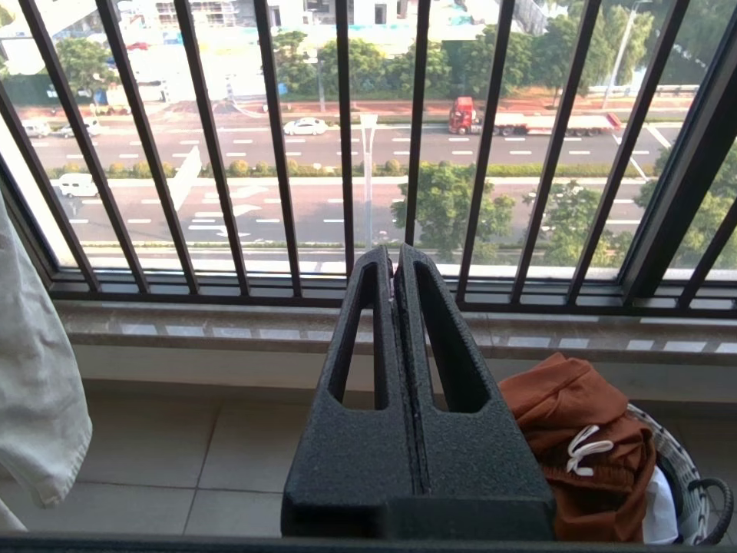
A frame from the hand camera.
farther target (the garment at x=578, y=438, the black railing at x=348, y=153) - the black railing
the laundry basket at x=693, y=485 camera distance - 0.857m
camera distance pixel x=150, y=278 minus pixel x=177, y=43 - 0.410m
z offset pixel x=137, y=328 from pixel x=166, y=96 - 0.331m
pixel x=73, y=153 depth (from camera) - 0.984m
